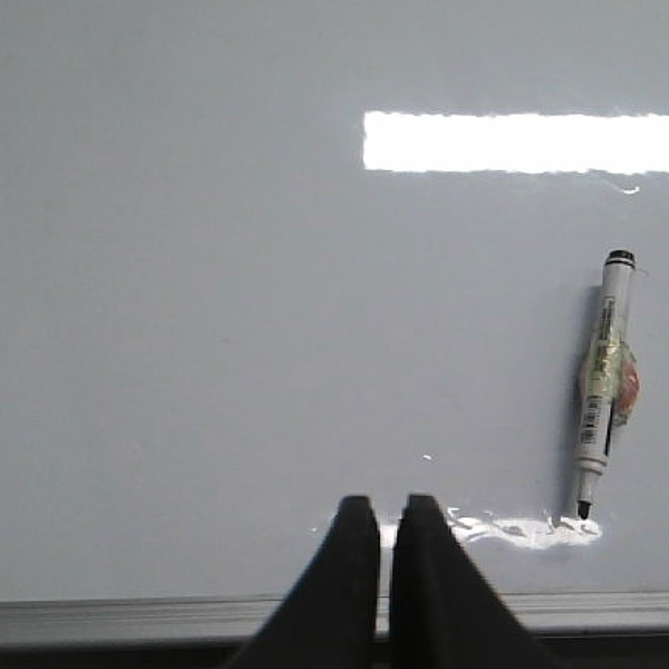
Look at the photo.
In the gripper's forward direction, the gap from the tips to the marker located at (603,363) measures 239 millimeters.
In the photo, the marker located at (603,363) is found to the right of the gripper.
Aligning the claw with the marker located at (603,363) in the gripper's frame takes 106 millimeters right and 70 millimeters down.
